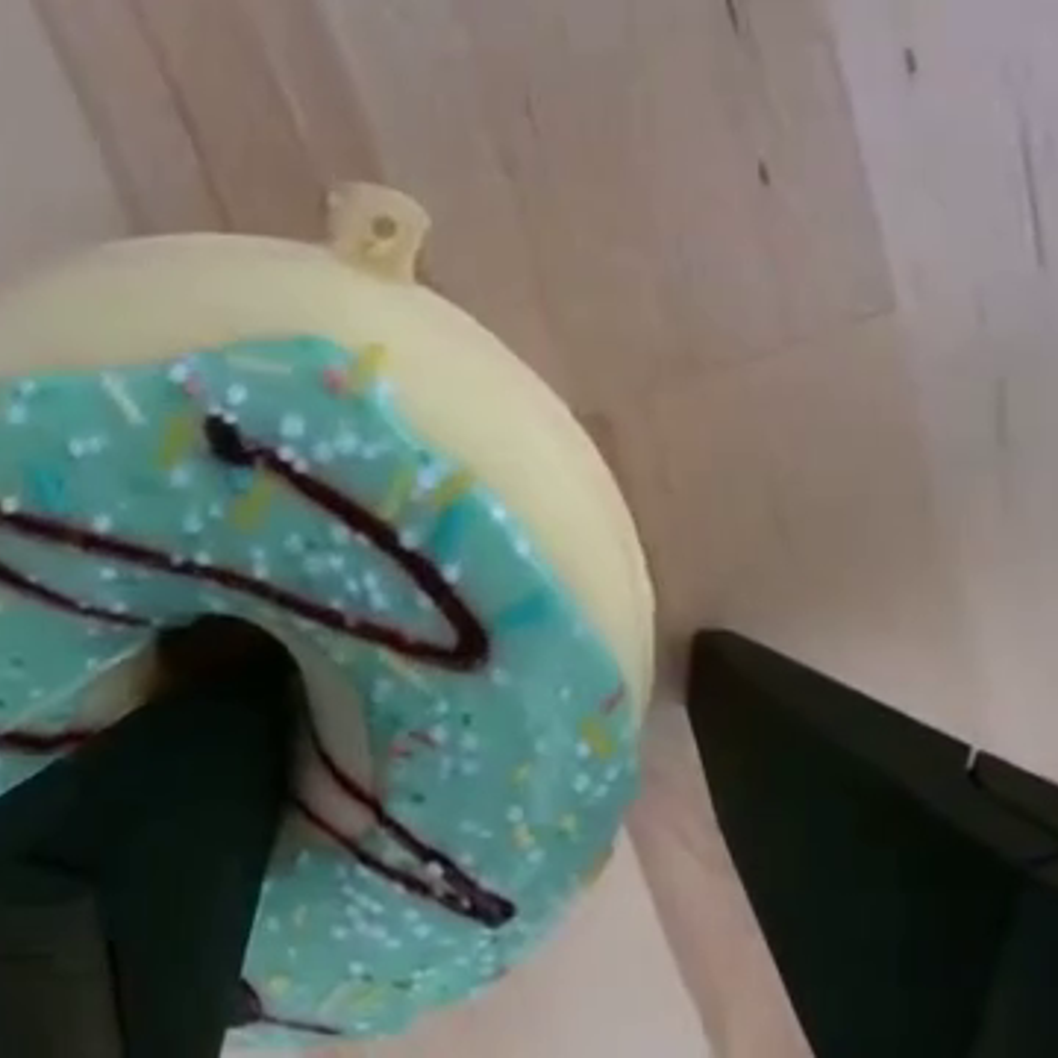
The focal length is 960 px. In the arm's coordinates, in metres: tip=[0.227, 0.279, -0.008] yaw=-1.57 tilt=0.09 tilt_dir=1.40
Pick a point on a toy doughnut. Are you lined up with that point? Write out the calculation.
Toy doughnut: at (504, 706)
Spot straight below the gripper: (518, 682)
Gap right in the picture ≈ -0.002 m
Gap up in the picture ≈ 0.014 m (measured parallel to the ground, though from here the point appears below the landing spot)
Picture right, in the arm's axes = (cos(yaw), sin(yaw)) = (cos(-1.57), sin(-1.57)) = (0.001, -1.000)
Picture up, in the arm's axes = (-sin(yaw), cos(yaw)) = (1.000, 0.001)
Move = gap right × picture right + gap up × picture up = -0.002 × (0.001, -1.000) + 0.014 × (1.000, 0.001) = (0.014, 0.002) m
Target = tip + move = (0.227, 0.279) + (0.014, 0.002) = (0.241, 0.281) m
Length of the move = √(0.014² + 0.002²) = 0.014 m
Lined up (within 0.02 m)? 0.014 < 0.02, so yes
